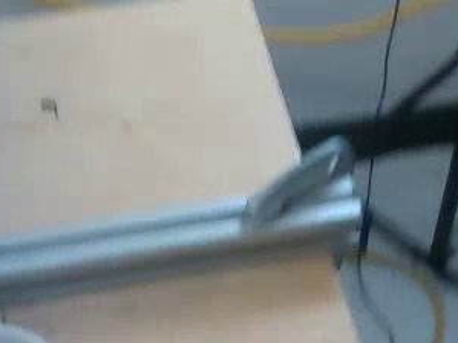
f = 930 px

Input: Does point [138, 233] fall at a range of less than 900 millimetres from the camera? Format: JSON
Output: {"estimate": true}
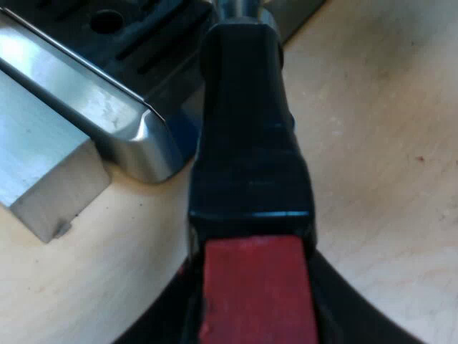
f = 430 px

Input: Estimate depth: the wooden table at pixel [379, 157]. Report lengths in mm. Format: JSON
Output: {"estimate_mm": 281}
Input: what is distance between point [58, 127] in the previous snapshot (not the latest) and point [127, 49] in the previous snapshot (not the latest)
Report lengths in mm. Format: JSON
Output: {"estimate_mm": 91}
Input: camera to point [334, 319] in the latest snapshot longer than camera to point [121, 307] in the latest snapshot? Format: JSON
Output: {"estimate": false}
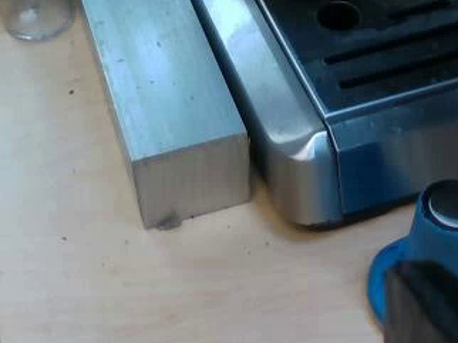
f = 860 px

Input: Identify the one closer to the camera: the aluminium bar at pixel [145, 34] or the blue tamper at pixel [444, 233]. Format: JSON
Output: {"estimate": "blue tamper"}
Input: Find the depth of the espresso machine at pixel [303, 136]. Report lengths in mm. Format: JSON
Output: {"estimate_mm": 356}
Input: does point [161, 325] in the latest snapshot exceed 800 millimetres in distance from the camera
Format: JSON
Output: {"estimate": false}
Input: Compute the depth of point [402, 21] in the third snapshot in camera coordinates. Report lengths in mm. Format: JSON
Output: {"estimate_mm": 389}
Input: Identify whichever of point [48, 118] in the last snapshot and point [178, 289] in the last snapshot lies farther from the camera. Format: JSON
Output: {"estimate": "point [48, 118] in the last snapshot"}
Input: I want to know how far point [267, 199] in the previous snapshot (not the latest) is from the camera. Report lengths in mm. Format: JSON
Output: {"estimate_mm": 91}
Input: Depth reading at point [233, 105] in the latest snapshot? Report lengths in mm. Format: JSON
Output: {"estimate_mm": 370}
